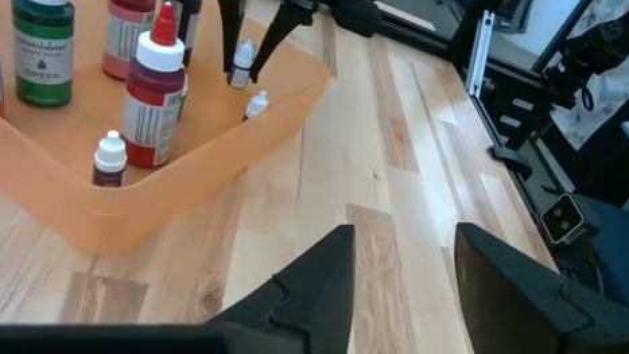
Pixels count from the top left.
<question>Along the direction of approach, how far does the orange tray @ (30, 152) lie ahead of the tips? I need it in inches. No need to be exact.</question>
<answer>Around 5 in</answer>
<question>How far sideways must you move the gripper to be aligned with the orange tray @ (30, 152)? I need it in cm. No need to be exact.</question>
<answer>19 cm to the left</answer>
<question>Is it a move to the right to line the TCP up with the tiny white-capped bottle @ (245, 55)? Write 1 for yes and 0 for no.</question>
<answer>0</answer>
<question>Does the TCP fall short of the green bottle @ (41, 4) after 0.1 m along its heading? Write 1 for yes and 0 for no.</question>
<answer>1</answer>
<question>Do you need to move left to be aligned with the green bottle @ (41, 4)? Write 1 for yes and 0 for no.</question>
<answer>1</answer>
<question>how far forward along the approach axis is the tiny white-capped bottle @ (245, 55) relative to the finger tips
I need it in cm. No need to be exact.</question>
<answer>Around 29 cm</answer>
